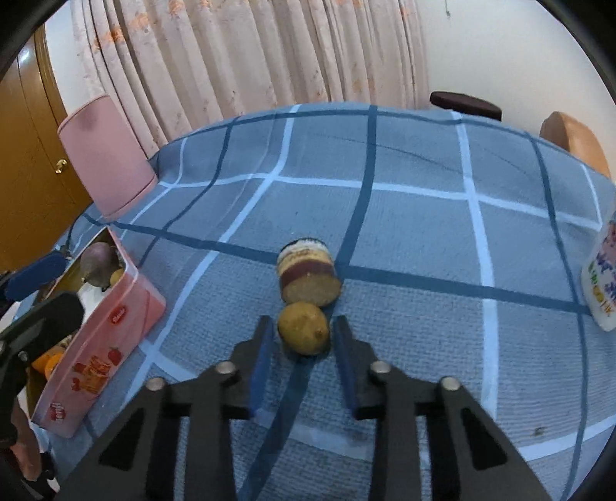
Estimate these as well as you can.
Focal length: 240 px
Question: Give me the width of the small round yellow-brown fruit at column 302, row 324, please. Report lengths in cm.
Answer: 2.5 cm

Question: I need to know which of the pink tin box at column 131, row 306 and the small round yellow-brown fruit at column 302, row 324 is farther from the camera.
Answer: The pink tin box

